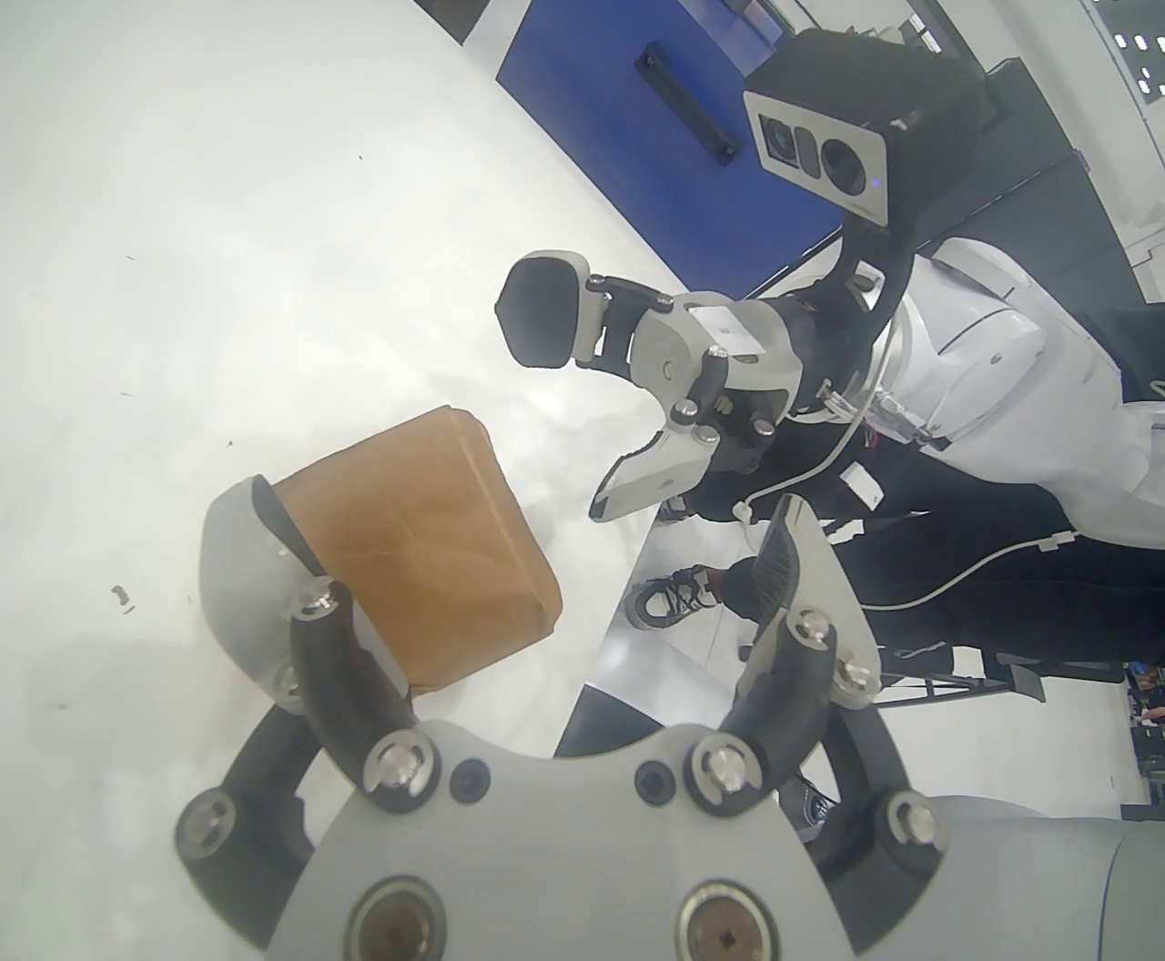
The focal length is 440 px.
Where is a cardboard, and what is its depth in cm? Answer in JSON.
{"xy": [414, 515], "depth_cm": 13.6}
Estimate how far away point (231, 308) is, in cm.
22.3
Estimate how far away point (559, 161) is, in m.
0.440
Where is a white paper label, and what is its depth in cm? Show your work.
Position in the image: (856, 475)
Edges: (847, 468), (880, 502)
Size in the image = √((880 - 847)² + (502 - 468)²) = 47 px
Physical size ≈ 2.4 cm
Distance from the camera = focal length · physical size / size in the image = 440 · 2.4 / 47 = 22.5 cm
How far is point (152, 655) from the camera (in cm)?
16.2
